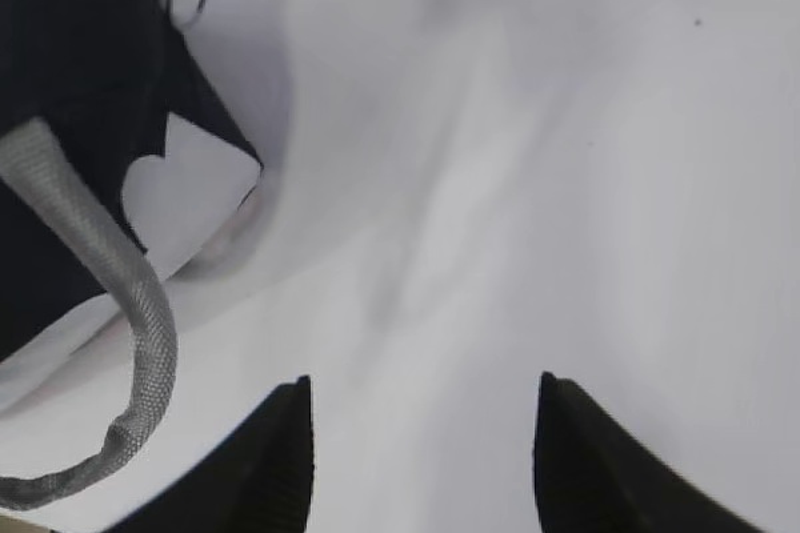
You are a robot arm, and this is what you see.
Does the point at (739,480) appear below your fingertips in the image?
Yes
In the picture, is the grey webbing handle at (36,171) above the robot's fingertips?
Yes
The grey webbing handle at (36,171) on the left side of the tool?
Yes
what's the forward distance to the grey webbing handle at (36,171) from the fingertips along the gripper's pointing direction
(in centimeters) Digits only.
12.4
